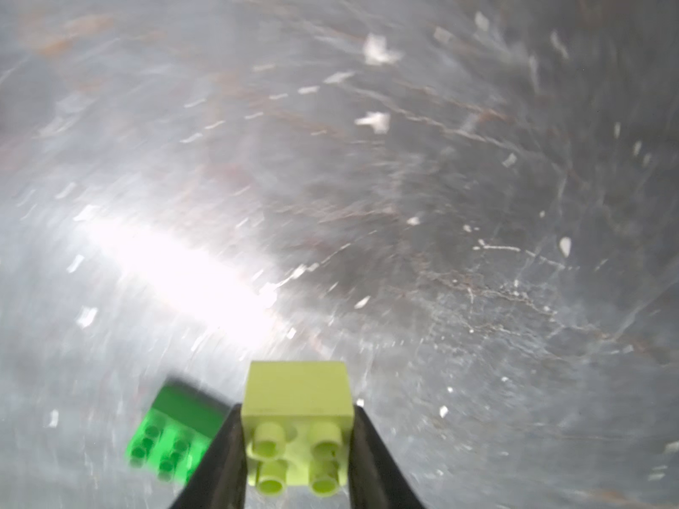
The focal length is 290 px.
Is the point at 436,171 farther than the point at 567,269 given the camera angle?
No

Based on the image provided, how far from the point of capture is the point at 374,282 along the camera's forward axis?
0.489 ft

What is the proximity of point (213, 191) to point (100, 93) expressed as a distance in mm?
57

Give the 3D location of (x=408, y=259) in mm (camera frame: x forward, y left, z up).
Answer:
(148, -33, -2)

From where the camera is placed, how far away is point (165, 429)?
0.135m

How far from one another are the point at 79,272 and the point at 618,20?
0.257 metres

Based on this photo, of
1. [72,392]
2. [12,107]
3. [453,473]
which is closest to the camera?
[12,107]

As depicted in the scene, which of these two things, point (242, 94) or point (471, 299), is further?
point (471, 299)

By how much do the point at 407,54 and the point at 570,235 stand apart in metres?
0.113

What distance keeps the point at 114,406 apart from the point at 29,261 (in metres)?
0.088

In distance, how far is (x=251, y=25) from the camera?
10.9 centimetres

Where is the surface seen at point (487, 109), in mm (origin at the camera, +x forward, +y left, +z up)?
(133, -62, 58)

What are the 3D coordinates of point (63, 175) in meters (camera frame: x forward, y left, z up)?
(0.113, 0.124, 0.033)

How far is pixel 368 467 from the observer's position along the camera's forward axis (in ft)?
0.223

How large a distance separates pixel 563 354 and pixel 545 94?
0.130 meters

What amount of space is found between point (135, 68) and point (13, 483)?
0.249 meters

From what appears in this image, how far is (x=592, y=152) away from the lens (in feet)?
0.476

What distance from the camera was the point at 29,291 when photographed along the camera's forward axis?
4.91 inches

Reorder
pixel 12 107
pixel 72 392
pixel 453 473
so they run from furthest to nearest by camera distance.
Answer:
pixel 453 473, pixel 72 392, pixel 12 107

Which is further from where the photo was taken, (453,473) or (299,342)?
(453,473)

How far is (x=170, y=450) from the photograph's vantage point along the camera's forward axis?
0.136 m

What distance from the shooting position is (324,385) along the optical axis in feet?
0.290

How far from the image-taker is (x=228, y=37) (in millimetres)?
109
